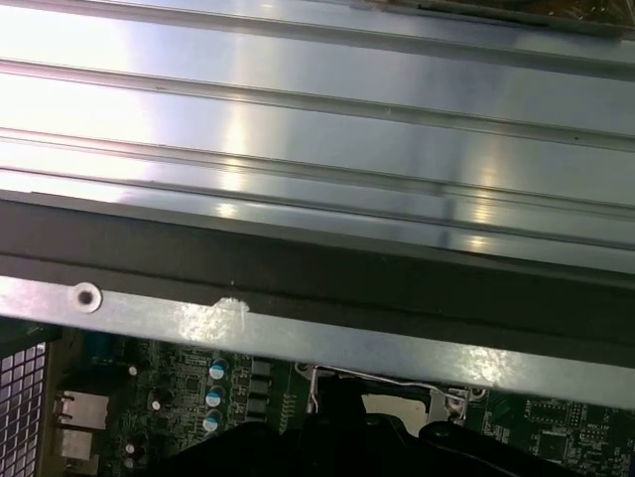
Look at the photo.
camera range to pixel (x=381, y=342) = 6.1 cm.
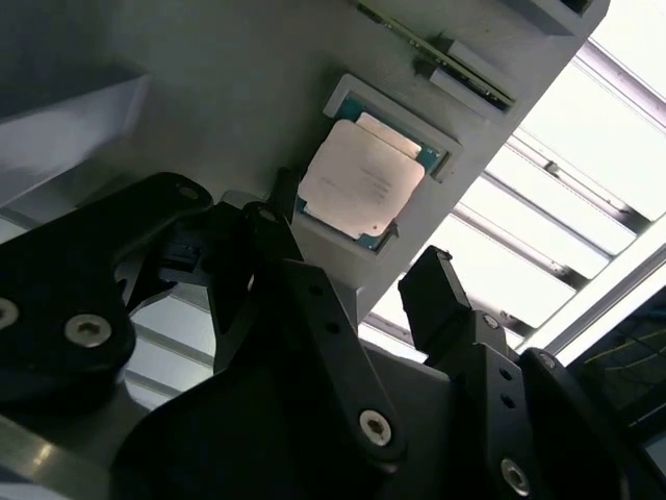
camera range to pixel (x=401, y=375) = 8.5 cm.
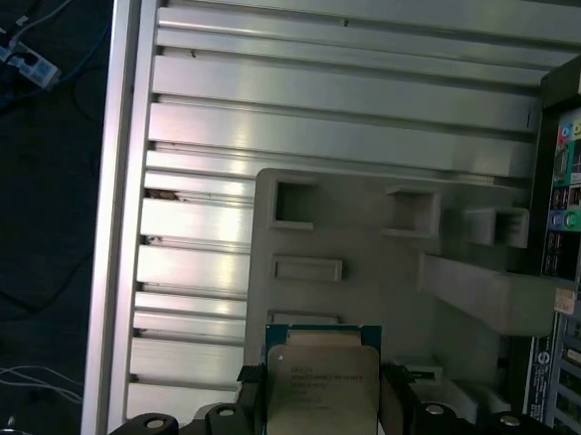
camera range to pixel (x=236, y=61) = 33.3 cm.
